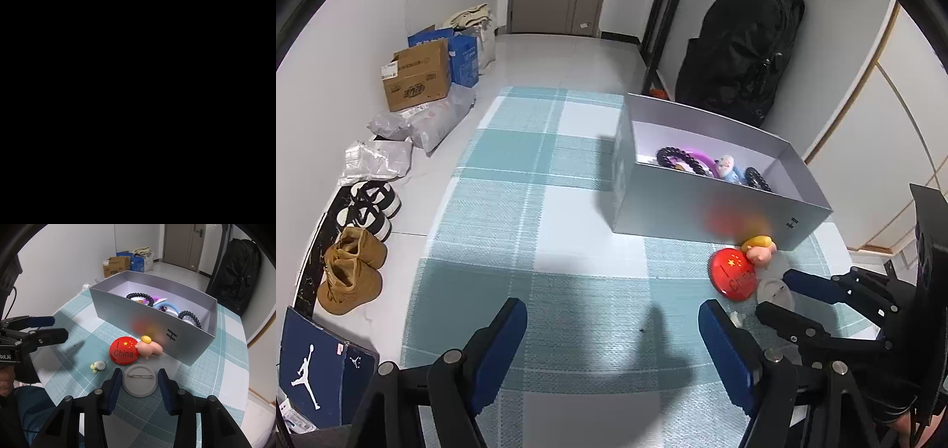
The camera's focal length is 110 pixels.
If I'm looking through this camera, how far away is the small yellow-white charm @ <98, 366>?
12.1 cm
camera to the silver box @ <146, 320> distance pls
11.8 cm
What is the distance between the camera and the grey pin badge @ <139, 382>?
11.6 cm
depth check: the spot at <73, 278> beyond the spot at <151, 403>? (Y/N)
Y
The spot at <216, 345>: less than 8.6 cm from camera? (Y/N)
N
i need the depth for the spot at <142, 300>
18.4 cm
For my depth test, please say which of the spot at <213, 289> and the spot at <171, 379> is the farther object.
The spot at <213, 289>
